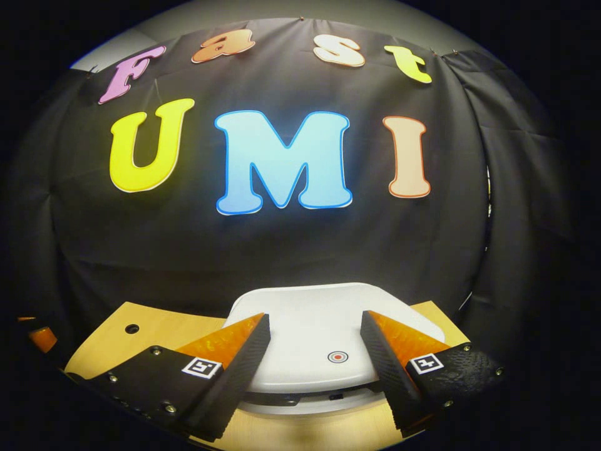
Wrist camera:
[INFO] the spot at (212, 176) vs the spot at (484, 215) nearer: The spot at (212, 176)
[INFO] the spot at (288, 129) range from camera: 43 centimeters
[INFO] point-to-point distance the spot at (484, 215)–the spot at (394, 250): 43 centimeters
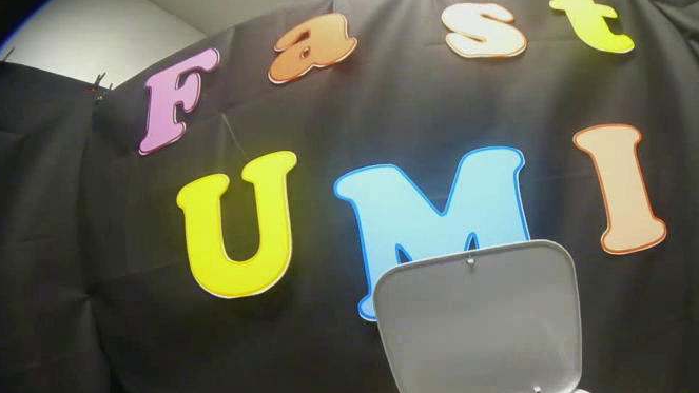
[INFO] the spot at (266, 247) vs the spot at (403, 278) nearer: The spot at (403, 278)
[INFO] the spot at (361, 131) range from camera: 65 centimeters
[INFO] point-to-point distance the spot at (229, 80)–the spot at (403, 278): 79 centimeters
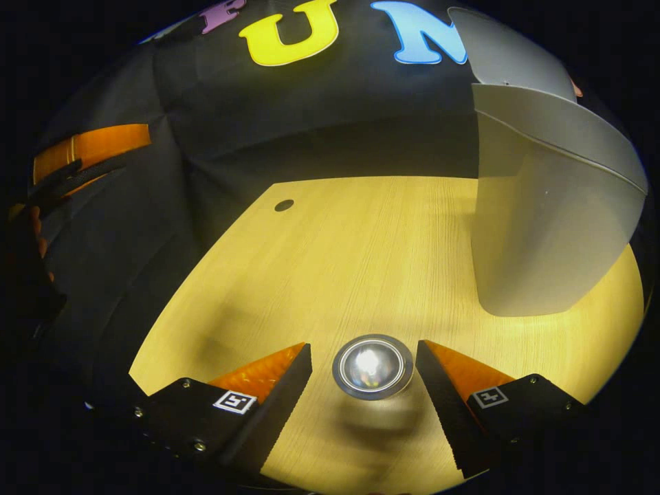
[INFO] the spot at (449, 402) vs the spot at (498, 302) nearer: The spot at (449, 402)
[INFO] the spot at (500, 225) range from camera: 16 centimeters
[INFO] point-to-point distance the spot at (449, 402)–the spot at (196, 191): 91 centimeters
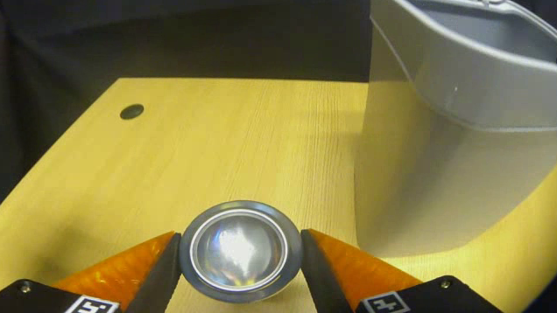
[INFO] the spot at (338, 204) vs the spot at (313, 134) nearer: The spot at (338, 204)
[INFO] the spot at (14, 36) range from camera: 42 centimeters
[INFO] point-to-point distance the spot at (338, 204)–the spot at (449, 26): 26 centimeters
